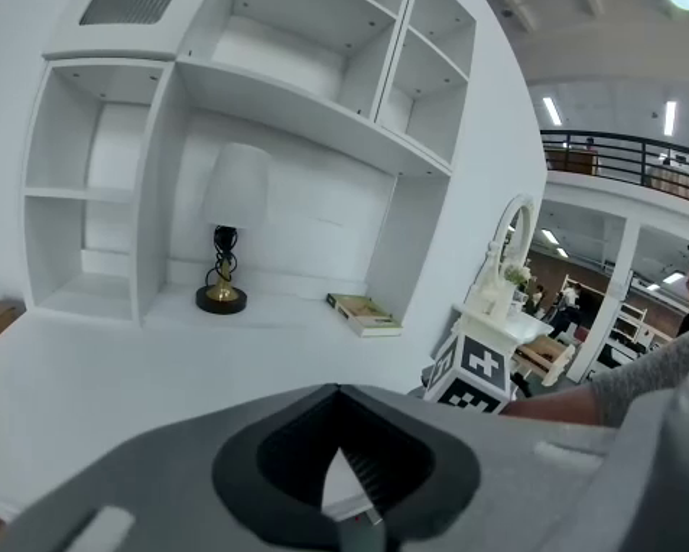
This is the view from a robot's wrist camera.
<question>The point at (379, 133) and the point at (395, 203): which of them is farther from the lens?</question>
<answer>The point at (395, 203).</answer>
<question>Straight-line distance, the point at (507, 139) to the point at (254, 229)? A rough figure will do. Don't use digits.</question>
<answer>One hundred forty-nine centimetres.</answer>
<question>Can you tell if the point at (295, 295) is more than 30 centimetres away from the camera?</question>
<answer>Yes.</answer>
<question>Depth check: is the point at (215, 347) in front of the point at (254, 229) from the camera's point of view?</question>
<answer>Yes.</answer>
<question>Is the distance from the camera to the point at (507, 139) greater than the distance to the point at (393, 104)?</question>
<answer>Yes.</answer>
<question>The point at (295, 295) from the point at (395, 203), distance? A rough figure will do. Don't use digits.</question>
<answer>Forty-eight centimetres.</answer>
